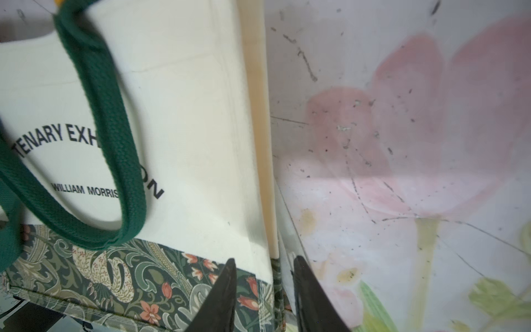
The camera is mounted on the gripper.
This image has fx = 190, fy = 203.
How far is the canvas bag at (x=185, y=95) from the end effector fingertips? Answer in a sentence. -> The canvas bag at (x=185, y=95) sits 88 mm from the gripper's fingertips.
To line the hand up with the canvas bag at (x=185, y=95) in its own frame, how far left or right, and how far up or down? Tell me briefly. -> Shift 36 mm to the left and 76 mm up.
